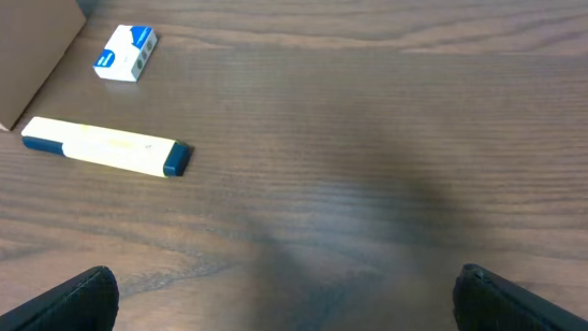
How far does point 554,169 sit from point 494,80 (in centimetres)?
8.0

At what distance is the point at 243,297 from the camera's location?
185 millimetres

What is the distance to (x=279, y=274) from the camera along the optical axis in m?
0.191

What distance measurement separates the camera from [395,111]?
251 millimetres

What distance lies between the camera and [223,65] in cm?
28.2

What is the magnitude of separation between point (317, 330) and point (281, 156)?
108 mm

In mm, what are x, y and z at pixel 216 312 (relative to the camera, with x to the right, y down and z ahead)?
(-41, 77, 181)

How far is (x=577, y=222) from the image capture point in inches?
8.03

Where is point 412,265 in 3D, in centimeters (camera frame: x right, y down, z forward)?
(6.5, 5.5, 19.2)

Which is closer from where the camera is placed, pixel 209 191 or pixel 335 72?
pixel 209 191

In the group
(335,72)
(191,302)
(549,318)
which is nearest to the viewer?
(549,318)

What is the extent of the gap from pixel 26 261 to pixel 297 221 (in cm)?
16.1

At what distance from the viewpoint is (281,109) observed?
0.836 ft

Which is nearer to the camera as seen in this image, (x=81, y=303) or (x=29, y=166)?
(x=81, y=303)

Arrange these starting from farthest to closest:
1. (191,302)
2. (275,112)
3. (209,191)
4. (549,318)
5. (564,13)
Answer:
(564,13)
(275,112)
(209,191)
(191,302)
(549,318)

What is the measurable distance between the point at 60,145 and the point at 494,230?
10.91 inches

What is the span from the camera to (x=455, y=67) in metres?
0.274

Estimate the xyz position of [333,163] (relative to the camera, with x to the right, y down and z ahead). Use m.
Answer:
(0.025, -0.001, 0.229)

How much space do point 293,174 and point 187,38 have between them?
0.550 feet

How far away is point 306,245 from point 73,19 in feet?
0.939

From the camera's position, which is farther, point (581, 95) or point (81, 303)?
point (581, 95)

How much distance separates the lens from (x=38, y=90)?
10.65 inches

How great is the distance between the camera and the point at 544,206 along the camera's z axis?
210 millimetres
